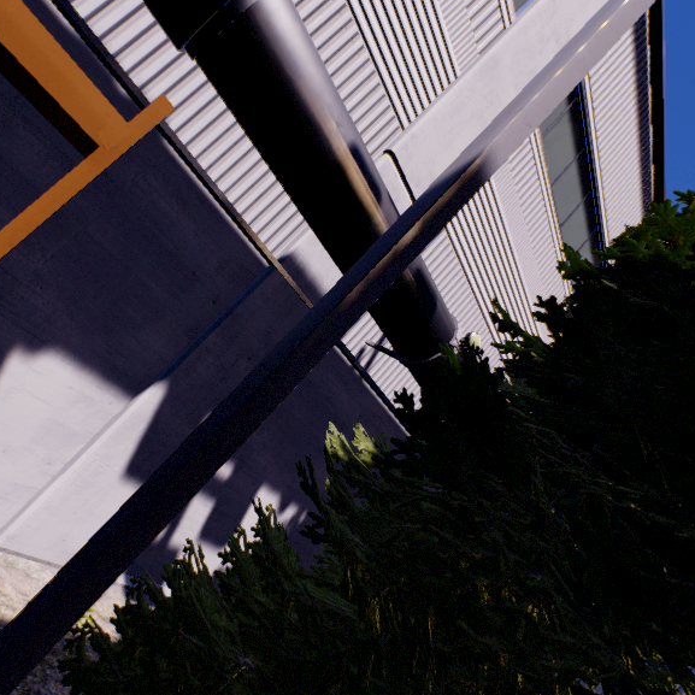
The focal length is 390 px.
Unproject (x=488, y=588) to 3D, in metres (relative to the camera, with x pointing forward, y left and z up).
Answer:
(2.61, -0.95, -1.63)

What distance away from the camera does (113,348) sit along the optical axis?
15.8ft

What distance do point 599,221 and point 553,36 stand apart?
4.89 m

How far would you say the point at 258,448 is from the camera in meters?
6.54

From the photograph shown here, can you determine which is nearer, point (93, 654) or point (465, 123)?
point (93, 654)

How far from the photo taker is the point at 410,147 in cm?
617

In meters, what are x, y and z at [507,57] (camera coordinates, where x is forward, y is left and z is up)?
(6.72, -2.67, 4.86)

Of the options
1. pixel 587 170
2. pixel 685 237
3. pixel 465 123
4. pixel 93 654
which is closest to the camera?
pixel 685 237

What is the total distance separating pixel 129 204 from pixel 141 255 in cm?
60

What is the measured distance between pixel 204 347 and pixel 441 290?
4803mm

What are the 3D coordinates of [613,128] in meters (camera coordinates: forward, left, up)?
(9.44, -6.21, 5.11)

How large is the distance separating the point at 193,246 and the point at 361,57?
356cm

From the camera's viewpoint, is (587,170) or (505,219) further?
(587,170)

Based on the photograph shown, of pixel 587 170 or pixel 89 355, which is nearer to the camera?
pixel 89 355

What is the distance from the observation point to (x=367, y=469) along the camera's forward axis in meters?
4.03

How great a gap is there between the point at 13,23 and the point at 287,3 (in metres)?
2.16

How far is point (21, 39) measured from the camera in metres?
2.31

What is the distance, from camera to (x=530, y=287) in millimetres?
9582

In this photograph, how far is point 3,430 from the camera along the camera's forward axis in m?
4.40

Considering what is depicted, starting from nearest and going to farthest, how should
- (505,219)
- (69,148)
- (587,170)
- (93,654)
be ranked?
(69,148) → (93,654) → (505,219) → (587,170)

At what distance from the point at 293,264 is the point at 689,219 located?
14.1 ft

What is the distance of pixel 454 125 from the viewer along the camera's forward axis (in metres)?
6.53

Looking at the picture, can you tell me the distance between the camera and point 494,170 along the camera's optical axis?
2461 millimetres
